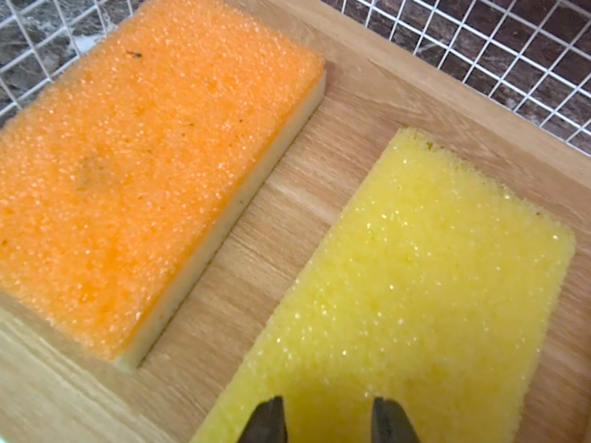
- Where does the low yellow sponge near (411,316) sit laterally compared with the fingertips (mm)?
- Right: 26 mm
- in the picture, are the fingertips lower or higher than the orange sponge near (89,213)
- Lower
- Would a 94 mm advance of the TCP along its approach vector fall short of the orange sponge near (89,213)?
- No
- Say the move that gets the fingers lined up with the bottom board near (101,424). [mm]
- Left: 59 mm; down: 16 mm
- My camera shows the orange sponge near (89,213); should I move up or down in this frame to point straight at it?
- Up
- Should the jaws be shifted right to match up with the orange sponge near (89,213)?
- No
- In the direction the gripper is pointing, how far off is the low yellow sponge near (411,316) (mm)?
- 26 mm
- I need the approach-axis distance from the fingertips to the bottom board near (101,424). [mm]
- 11 mm
